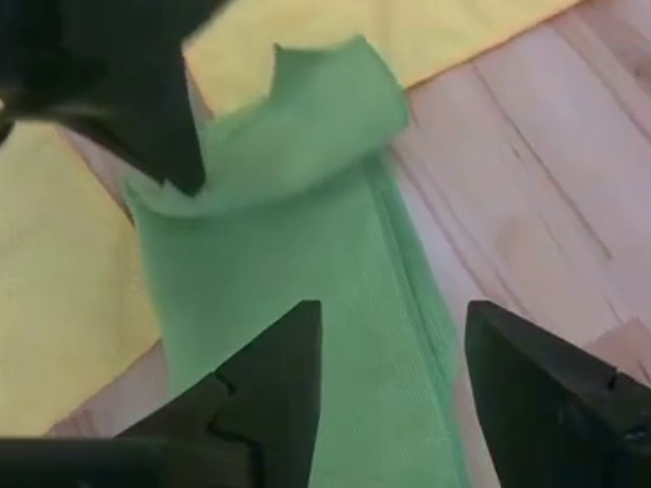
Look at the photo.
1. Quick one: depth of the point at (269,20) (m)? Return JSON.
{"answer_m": 0.373}
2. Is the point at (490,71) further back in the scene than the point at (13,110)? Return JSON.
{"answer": true}
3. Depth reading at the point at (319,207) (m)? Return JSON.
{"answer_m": 0.328}
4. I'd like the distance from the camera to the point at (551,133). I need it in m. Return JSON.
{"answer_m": 0.335}
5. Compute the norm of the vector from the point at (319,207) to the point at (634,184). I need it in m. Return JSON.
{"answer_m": 0.181}
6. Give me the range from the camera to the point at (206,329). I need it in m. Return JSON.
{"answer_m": 0.322}
